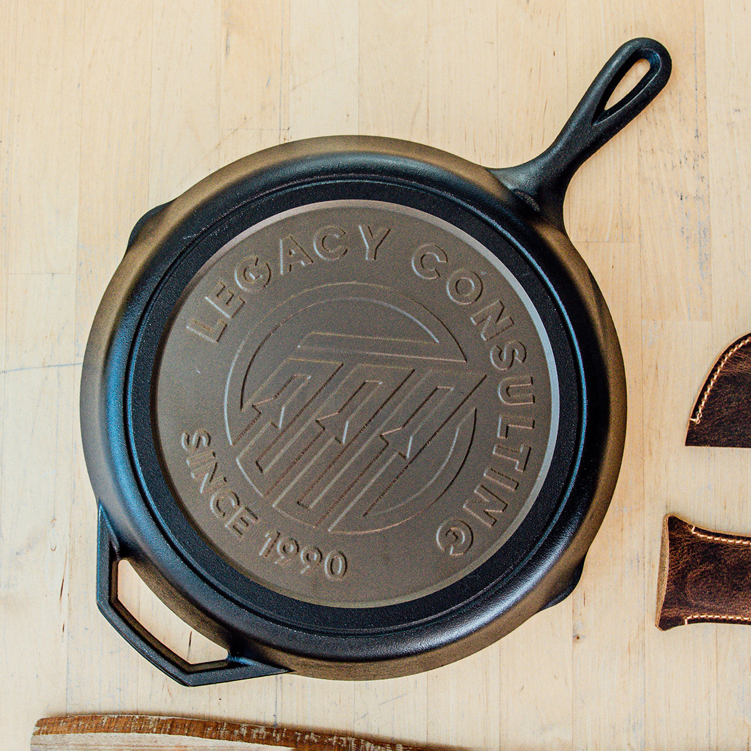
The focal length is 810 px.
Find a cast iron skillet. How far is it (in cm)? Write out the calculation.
Position in the image: (356, 399)
Edges: (139, 647), (662, 48)
Span in pixels = √((662 − 139)² + (647 − 48)²) = 795 px
True span ≈ 44.8 cm
Distance = focal length × true span ÷ span in pixels = 810 × 44.8 ÷ 795 = 45.6 cm
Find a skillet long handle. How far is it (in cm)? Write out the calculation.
Position in the image: (589, 127)
Edges: (526, 199), (661, 45)
Span in pixels = √((661 − 526)² + (199 − 45)²) = 205 px
True span ≈ 11.9 cm
Distance = focal length × true span ÷ span in pixels = 810 × 11.9 ÷ 205 = 47.0 cm
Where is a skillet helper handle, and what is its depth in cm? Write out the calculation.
Position in the image: (149, 639)
Edges: (97, 571), (225, 681)
Span in pixels = √((225 − 97)² + (681 − 571)²) = 169 px
True span ≈ 9.1 cm
Distance = focal length × true span ÷ span in pixels = 810 × 9.1 ÷ 169 = 43.6 cm
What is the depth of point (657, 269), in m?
0.536
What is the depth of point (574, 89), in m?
0.534
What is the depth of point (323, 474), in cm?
45.9
